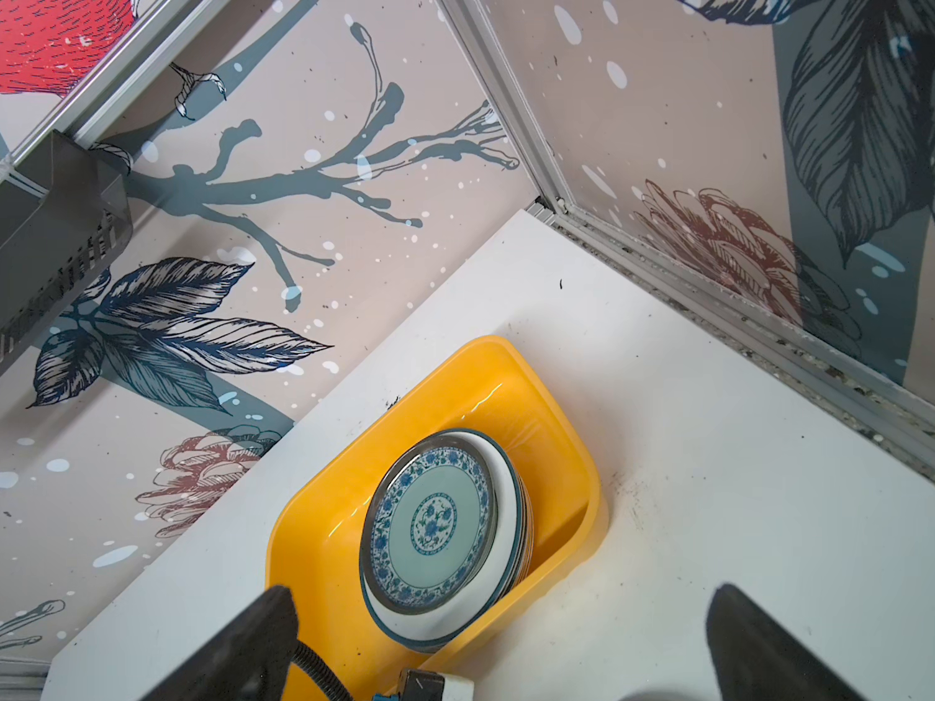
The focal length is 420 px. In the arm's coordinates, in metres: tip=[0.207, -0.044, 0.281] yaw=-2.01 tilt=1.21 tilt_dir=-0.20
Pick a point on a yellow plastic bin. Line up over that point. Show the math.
Yellow plastic bin: pixel (485, 392)
Spot straight below the gripper: (716, 687)
Offset right in the picture ≈ -0.173 m
Offset up in the picture ≈ 0.270 m
Picture right, in the arm's axes = (cos(yaw), sin(yaw)) = (cos(-2.01), sin(-2.01)) = (-0.425, -0.905)
Picture up, in the arm's axes = (-sin(yaw), cos(yaw)) = (0.905, -0.425)
Move = offset right × picture right + offset up × picture up = -0.173 × (-0.425, -0.905) + 0.270 × (0.905, -0.425) = (0.318, 0.042) m
New position = tip + move = (0.207, -0.044) + (0.318, 0.042) = (0.525, -0.002) m
Distance to move = √(0.318² + 0.042²) = 0.321 m
Lined up to begin with (within 0.02 m)? 0.321 ≥ 0.02, so no
